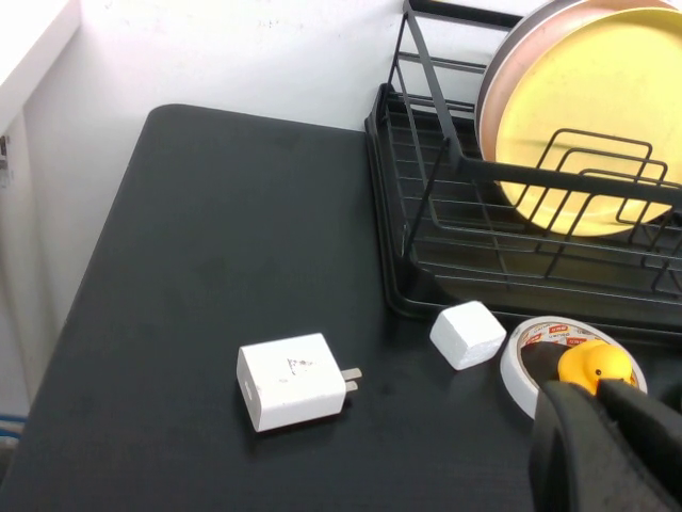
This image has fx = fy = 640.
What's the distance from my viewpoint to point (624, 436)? 96 mm
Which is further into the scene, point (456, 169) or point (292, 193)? Point (292, 193)
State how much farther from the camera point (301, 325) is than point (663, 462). 368 mm
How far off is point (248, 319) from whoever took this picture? 452 mm
